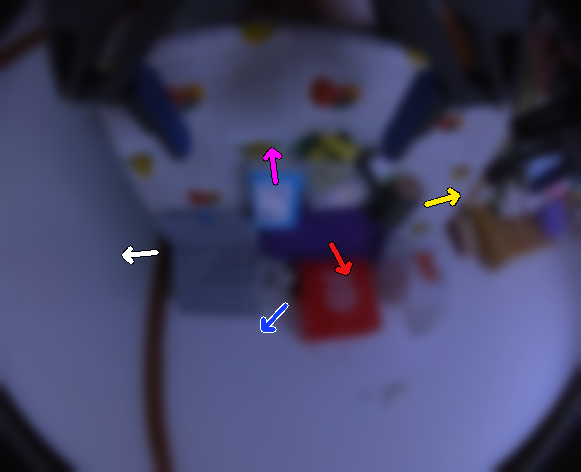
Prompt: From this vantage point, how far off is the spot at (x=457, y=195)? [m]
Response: It's 0.50 m away.

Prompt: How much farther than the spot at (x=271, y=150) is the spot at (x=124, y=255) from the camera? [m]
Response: The spot at (x=124, y=255) is farther by 0.14 m.

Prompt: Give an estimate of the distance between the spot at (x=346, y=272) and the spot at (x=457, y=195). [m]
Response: I'd say 0.42 m.

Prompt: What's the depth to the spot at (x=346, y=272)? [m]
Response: It's about 0.66 m away.

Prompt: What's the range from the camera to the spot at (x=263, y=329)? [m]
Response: I'd say 0.68 m.

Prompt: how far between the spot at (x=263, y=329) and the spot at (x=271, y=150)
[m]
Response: That's roughly 0.56 m.

